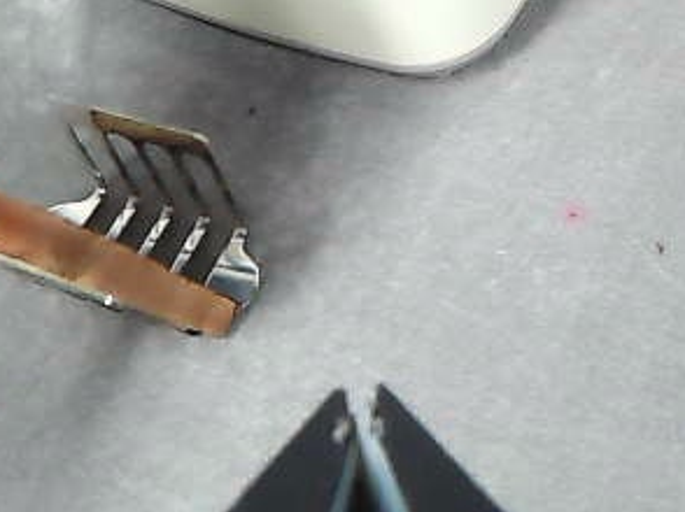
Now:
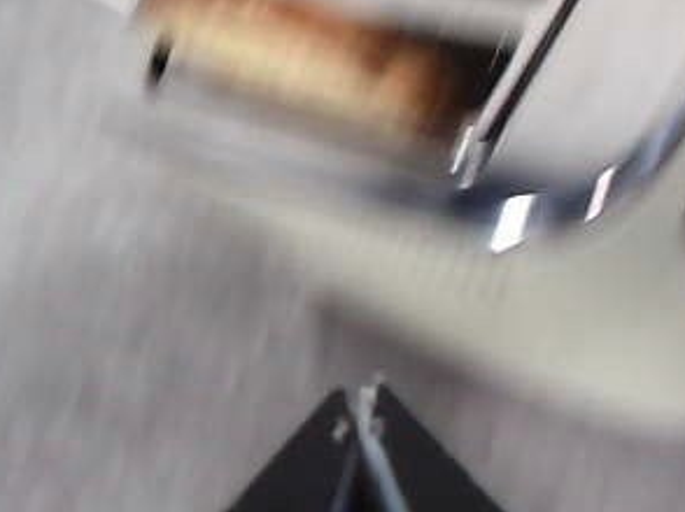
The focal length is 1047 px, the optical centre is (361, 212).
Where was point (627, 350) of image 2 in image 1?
out of view
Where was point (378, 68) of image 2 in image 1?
out of view
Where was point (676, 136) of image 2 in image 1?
out of view
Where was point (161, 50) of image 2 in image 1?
out of view
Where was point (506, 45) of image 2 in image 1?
out of view
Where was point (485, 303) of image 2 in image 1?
out of view
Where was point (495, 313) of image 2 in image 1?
out of view
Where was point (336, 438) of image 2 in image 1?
on the gripper
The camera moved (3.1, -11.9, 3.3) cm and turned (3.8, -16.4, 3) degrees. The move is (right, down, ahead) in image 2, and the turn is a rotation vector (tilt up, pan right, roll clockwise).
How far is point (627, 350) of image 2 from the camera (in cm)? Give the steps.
Match in image 1: out of view, so can't triangulate
Depth ≈ 33.8 cm
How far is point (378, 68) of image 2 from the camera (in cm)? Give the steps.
Match in image 1: out of view, so can't triangulate
Depth ≈ 30.7 cm
